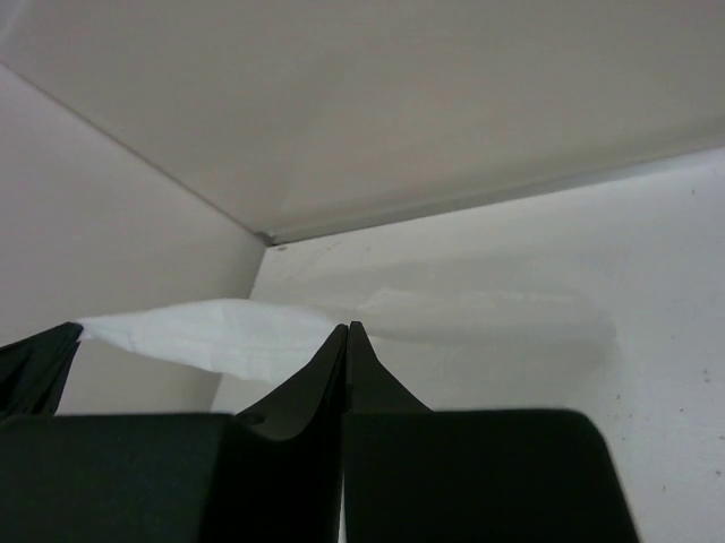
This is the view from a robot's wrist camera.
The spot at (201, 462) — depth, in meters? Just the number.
0.03
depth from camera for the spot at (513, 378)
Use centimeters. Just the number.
52
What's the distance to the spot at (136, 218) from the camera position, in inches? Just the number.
33
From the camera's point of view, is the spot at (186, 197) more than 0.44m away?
yep
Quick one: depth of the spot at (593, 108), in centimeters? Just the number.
49
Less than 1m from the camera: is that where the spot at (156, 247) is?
yep
